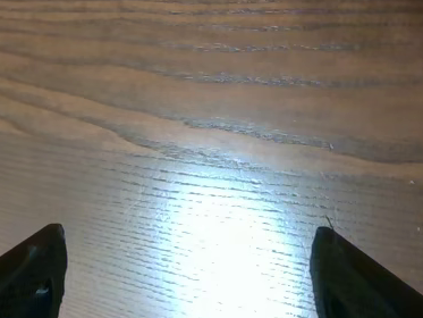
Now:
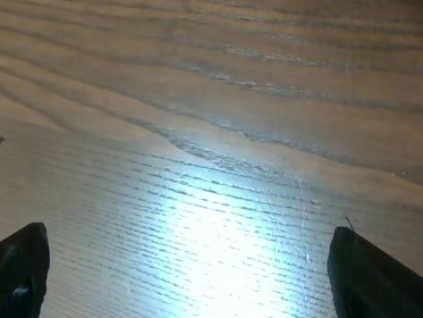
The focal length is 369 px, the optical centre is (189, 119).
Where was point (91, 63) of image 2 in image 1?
[42, 67]
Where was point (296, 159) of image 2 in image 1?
[233, 142]
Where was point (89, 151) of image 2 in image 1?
[48, 152]
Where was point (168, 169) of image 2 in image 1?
[121, 162]
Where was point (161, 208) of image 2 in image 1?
[118, 200]
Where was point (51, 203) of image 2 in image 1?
[20, 205]
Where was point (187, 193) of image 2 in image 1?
[140, 184]
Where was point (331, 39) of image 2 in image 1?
[252, 24]
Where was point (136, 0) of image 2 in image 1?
[76, 5]
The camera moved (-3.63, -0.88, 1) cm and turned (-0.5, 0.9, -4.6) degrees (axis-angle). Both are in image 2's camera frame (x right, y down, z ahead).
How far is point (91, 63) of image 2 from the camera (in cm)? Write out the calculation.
Same point in image 1: (42, 67)
Lens distortion: small
With the camera's turn undone = (42, 67) rotated by (0.5, -0.9, 4.6) degrees = (40, 51)
Disparity in x = 40 - 91 = -51 px
Pixels from centre = 40 - 189 = -149 px
Depth = (focal length * move right - pixels from centre * move ahead) / disparity = (369 * (-3.63) - (-149) * 1) / (-51) = (-1339.47 - (-149)) / (-51) = -1190.47 / (-51) = 23.3 cm
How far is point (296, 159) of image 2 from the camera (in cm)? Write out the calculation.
Same point in image 1: (233, 142)
Lens distortion: small
With the camera's turn undone = (233, 142) rotated by (0.5, -0.9, 4.6) degrees = (225, 142)
Disparity in x = 225 - 296 = -71 px
Pixels from centre = 225 - 189 = 36 px
Depth = (focal length * move right - pixels from centre * move ahead) / disparity = (369 * (-3.63) - 36 * 1) / (-71) = (-1339.47 - 36) / (-71) = -1375.47 / (-71) = 19.4 cm
